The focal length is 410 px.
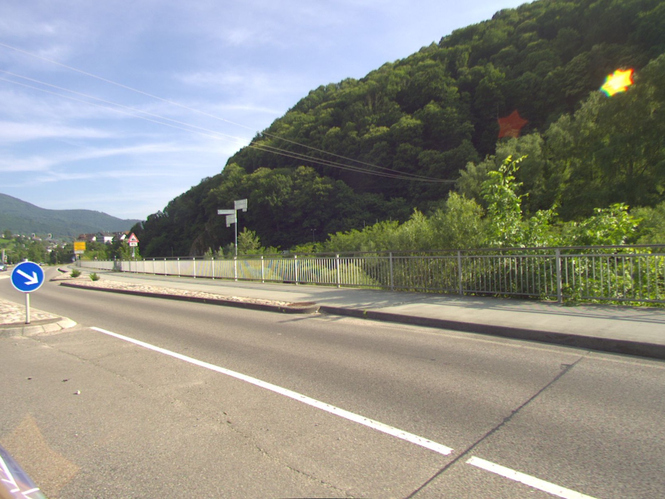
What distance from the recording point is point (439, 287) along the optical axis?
1190cm

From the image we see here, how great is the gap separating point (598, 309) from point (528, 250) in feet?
8.12

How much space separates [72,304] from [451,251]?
1176cm

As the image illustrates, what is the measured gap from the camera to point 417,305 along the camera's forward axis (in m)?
8.90

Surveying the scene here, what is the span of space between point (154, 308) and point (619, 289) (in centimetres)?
1146

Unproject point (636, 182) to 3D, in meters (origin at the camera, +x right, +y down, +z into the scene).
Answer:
(40.00, -8.54, 55.17)

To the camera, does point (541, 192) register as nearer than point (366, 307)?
No

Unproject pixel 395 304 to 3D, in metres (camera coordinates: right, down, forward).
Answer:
(1.40, 1.20, 9.37)

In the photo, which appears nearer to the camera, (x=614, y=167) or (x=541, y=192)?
(x=614, y=167)

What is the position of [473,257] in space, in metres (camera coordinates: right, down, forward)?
(3.66, 0.20, 10.87)

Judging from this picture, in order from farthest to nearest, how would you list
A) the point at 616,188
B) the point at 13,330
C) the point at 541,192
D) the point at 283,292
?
the point at 541,192, the point at 616,188, the point at 283,292, the point at 13,330

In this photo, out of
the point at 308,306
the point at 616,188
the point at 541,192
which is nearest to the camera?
the point at 308,306

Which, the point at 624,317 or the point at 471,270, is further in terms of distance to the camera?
the point at 471,270

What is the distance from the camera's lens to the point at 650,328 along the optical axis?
595cm

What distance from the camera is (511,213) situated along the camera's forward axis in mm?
10189

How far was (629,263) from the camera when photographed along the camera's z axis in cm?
909

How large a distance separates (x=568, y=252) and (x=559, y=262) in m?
0.31

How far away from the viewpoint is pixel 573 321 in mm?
6628

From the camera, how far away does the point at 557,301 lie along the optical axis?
8.55m

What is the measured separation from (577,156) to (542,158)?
806 centimetres

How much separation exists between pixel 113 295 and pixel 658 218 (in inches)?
1429

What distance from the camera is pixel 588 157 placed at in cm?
6003

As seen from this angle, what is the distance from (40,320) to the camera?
8378 millimetres
